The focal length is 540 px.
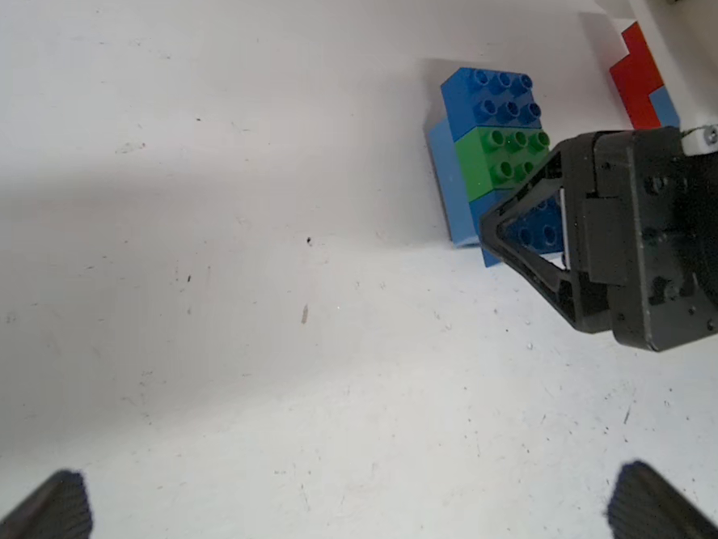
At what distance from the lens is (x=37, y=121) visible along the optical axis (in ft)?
0.74

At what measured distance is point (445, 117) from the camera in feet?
1.05

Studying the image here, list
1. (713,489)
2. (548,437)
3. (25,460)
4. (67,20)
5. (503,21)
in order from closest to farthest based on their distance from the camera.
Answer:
(25,460)
(67,20)
(548,437)
(713,489)
(503,21)

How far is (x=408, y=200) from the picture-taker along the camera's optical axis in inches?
11.55

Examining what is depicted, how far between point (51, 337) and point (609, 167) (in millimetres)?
211

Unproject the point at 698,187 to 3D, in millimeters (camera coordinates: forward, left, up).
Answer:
(177, -109, 26)

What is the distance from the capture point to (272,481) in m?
0.23

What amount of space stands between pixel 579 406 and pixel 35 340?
0.853 ft

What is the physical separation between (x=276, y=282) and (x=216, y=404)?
2.15 inches

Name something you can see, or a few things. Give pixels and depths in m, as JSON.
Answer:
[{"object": "light blue brick", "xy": [450, 185], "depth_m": 0.291}]

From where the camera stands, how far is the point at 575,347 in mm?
314

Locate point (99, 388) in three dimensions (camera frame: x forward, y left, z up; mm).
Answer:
(216, 100, -41)

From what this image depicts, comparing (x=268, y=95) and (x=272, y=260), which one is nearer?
(x=272, y=260)

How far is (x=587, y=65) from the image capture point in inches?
15.19

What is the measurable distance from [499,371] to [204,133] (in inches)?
7.29

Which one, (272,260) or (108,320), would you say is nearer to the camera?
(108,320)

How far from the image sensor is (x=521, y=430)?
28.7 cm

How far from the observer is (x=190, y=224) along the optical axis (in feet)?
0.80
